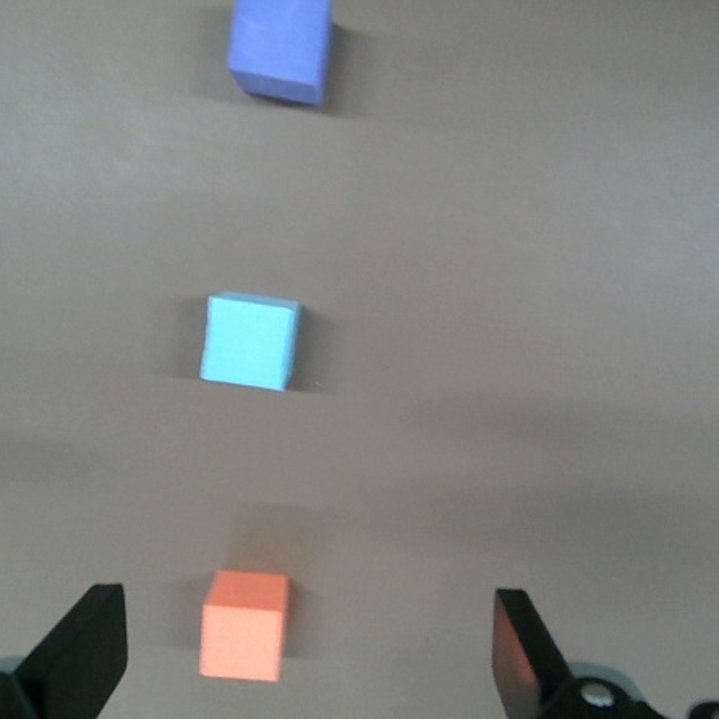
Q: Where should a robot be, left or right of the orange block at (243,624), to pull it away from the side edge of the picture it's nearest?
A: Right.
Q: If you spun the picture half a turn, which of the orange block at (243,624) or the blue block at (250,340) would sit lower in the frame?
A: The blue block.
Q: If pixel rows were numbered from the bottom of the photo upward, which of the purple block at (279,41) or the blue block at (250,340) would sit on a lower-numbered row?
A: The blue block.
